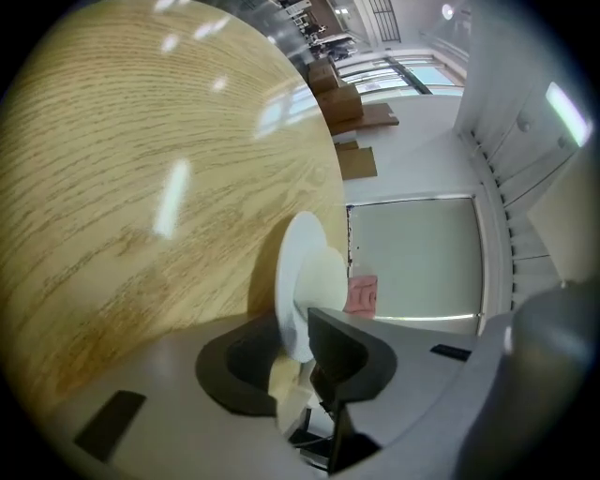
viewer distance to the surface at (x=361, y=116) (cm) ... 173.5
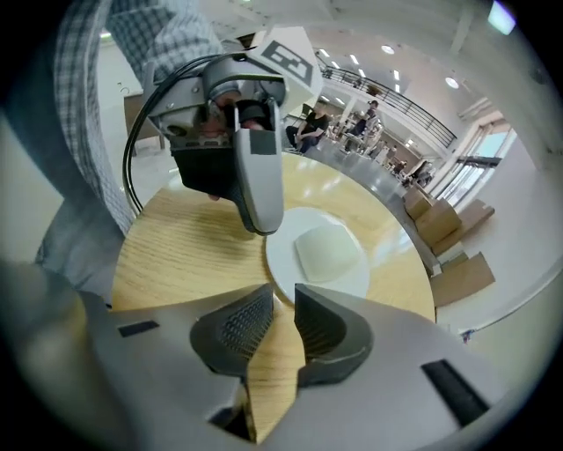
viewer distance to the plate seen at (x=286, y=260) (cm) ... 13.5
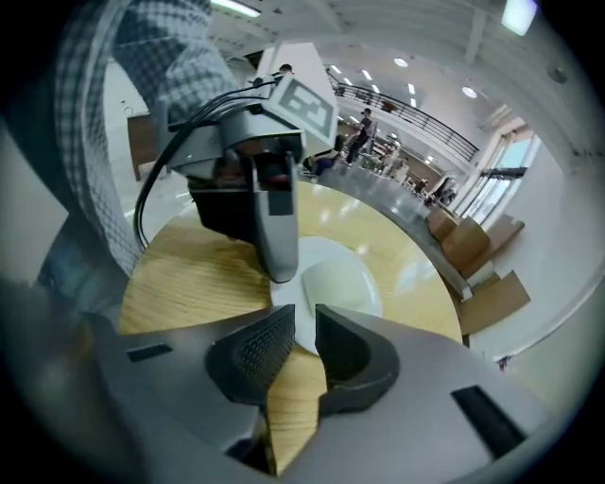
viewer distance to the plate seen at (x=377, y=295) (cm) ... 17.8
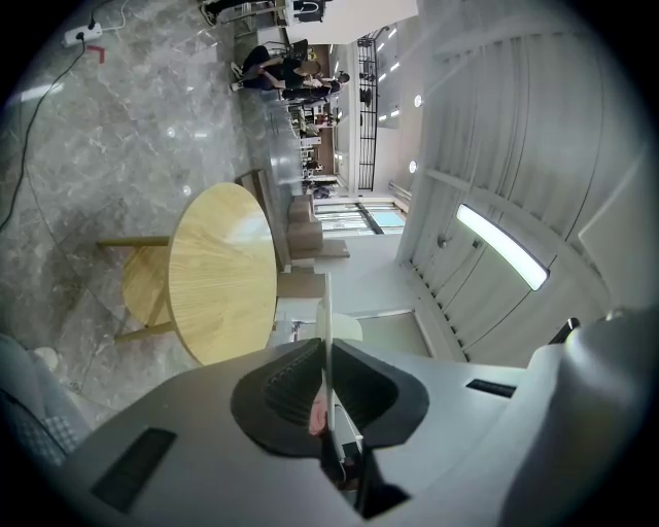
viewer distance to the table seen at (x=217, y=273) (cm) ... 31.9
